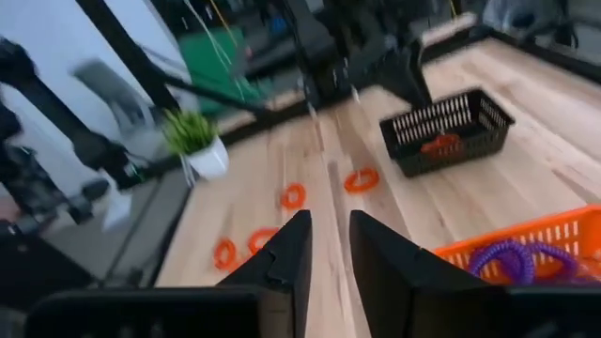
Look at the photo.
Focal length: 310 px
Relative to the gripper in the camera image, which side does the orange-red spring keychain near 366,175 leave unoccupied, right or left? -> Left.
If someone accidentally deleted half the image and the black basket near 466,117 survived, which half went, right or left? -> Left.
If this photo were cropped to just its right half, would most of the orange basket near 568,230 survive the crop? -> Yes.
